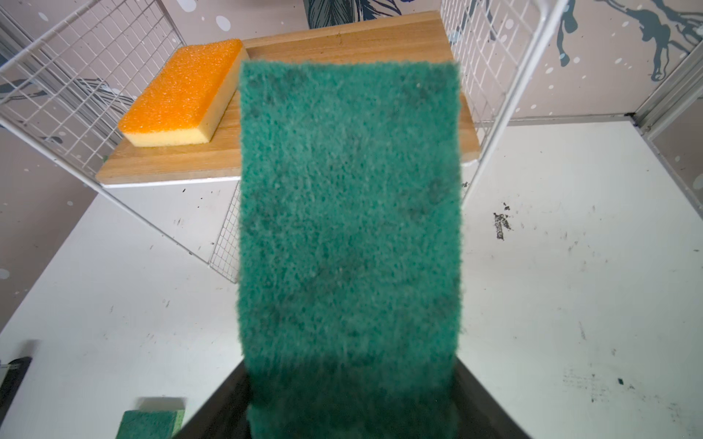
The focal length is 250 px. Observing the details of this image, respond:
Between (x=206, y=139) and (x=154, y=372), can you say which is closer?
(x=206, y=139)

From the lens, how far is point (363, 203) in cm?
6.9

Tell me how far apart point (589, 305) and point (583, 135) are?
1.055 feet

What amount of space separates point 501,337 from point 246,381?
13.93 inches

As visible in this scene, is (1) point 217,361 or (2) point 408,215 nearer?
(2) point 408,215

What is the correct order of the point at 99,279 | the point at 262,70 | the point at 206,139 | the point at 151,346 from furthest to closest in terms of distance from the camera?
the point at 99,279, the point at 151,346, the point at 206,139, the point at 262,70

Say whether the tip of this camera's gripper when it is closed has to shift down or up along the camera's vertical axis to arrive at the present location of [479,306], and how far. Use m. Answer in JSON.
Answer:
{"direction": "down", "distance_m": 0.068}

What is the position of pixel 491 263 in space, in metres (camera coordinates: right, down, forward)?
(0.213, 0.068, 0.373)

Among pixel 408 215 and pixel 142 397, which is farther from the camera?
pixel 142 397

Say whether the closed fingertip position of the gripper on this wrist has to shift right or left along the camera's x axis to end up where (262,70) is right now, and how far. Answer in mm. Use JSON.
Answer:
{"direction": "left", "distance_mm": 23}

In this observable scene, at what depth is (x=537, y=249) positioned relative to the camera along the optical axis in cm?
37.7

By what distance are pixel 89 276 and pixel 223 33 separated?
0.481 m

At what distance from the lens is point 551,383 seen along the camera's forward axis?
29.4 cm

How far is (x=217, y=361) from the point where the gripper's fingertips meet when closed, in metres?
0.347

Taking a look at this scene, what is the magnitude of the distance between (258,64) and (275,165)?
0.026 meters

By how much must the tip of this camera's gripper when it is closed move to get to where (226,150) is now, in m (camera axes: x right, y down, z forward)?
(-0.096, -0.098, 0.097)

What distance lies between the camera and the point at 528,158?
46.1 centimetres

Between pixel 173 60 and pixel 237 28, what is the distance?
27.8 centimetres

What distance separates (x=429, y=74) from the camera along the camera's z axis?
66 millimetres

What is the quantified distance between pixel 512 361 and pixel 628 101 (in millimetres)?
547

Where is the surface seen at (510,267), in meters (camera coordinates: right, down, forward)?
(0.238, 0.072, 0.368)

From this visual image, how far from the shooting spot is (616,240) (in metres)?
0.369

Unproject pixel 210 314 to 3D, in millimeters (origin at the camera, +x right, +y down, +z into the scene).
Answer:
(-219, 144, 385)

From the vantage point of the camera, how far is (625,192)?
406mm

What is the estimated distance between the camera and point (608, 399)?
28.1 centimetres

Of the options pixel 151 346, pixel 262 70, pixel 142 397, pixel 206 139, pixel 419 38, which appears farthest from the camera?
pixel 151 346

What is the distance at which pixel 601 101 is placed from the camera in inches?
19.38
